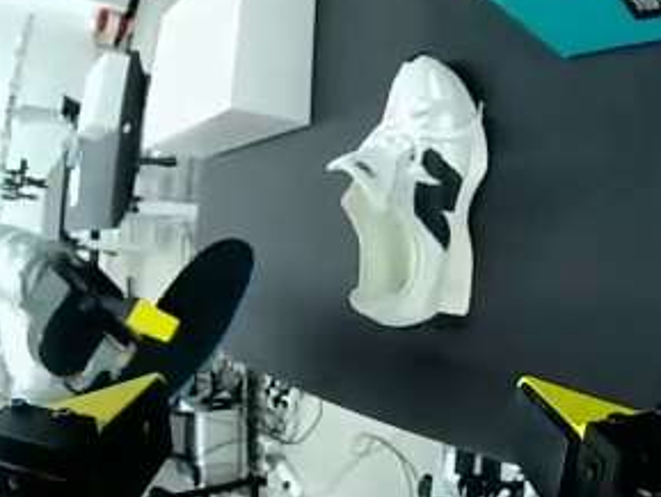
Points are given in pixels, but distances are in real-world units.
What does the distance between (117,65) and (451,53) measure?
158.7cm

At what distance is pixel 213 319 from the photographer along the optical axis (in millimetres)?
383

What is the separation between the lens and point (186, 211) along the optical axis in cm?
205.1

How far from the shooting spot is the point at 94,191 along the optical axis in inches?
74.47

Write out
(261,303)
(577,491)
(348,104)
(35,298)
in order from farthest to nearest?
(261,303)
(348,104)
(35,298)
(577,491)

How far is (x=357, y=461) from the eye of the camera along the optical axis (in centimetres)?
169.8

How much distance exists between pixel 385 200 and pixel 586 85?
0.738ft

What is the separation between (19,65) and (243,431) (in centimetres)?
361.1

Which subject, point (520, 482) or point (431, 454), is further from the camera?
point (431, 454)

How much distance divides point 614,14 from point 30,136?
4440 mm

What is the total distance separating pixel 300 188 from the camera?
73.6 cm

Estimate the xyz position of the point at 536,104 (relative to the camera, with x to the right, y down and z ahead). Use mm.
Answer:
(205, -142, 437)

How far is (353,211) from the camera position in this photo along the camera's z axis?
487mm

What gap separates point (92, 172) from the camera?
77.16 inches

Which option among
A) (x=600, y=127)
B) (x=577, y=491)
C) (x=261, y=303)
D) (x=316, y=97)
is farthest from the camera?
(x=261, y=303)

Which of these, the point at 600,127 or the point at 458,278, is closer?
the point at 600,127

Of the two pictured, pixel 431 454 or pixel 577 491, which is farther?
pixel 431 454

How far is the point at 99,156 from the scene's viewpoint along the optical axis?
1879 millimetres

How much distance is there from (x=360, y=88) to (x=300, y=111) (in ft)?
0.363

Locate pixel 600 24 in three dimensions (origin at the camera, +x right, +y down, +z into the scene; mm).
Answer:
(226, -185, 328)

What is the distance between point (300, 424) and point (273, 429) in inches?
8.51

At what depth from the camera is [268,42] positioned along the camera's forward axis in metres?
0.667

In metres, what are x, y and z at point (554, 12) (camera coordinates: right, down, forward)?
(0.180, -0.187, 0.326)
